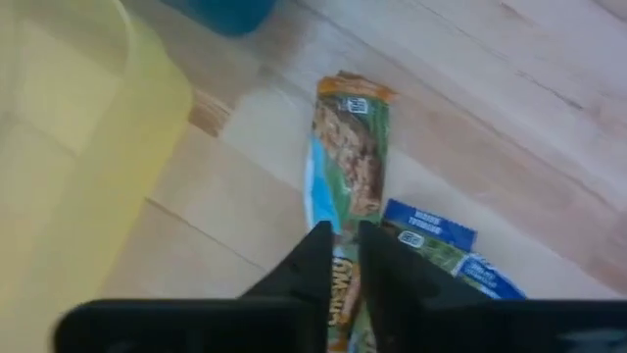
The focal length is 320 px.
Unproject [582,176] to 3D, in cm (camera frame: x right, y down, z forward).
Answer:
(13.8, -0.1, 16.2)

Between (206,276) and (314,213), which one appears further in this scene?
(206,276)

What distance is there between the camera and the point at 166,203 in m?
0.162

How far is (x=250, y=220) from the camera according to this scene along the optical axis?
6.41 inches

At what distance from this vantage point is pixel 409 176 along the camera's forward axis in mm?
161

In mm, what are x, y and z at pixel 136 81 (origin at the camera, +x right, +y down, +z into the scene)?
(-89, -49, 158)

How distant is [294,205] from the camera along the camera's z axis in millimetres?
162

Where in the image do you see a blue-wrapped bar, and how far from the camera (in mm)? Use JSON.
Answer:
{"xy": [441, 246], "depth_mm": 144}

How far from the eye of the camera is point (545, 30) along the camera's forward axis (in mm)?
156

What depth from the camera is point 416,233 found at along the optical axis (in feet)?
0.477

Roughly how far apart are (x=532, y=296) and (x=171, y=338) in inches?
7.45

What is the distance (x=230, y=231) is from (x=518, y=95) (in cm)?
16.1

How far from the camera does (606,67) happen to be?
0.516ft

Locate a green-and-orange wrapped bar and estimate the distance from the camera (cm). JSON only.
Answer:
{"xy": [350, 162], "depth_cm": 14.0}

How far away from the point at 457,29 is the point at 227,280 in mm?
172

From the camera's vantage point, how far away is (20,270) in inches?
6.49

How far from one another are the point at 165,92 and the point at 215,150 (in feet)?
0.125
